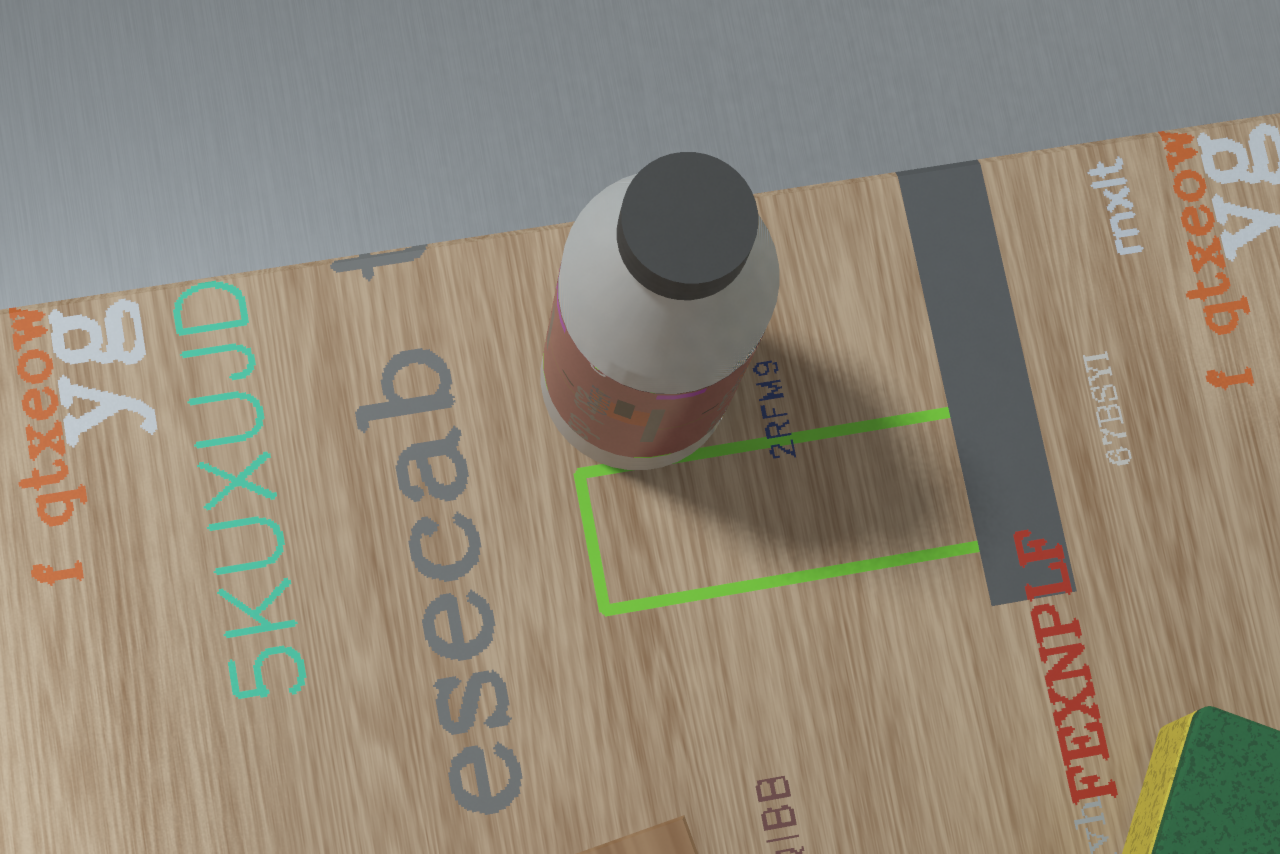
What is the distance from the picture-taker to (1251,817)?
670mm

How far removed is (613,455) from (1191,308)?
16.6 cm

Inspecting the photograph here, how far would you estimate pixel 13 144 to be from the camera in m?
1.643

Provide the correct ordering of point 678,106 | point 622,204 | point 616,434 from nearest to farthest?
point 622,204 → point 616,434 → point 678,106

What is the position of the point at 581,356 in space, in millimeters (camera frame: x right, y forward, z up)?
(-14, 639, 17)

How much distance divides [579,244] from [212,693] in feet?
0.532

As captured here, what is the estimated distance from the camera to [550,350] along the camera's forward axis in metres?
0.678

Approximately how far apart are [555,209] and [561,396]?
98.5 cm

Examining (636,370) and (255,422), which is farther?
(255,422)

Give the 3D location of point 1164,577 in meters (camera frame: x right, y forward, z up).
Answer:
(0.140, 0.722, -0.040)

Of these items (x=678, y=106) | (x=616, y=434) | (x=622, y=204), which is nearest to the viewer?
(x=622, y=204)

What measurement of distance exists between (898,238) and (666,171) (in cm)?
16.1

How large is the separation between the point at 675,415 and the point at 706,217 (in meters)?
0.082

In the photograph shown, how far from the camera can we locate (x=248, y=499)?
70.5cm

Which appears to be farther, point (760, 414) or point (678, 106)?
point (678, 106)

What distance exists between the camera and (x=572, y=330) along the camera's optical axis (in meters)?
0.632

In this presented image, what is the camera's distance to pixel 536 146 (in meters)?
1.672

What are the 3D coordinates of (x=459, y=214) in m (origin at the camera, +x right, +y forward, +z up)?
(-0.110, 1.657, 0.130)

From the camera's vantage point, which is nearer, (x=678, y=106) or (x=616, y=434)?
(x=616, y=434)

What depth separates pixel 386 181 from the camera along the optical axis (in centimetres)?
165.8

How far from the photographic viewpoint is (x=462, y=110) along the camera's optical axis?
1673 mm

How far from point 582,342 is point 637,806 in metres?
0.135

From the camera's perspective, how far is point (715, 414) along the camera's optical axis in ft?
2.240
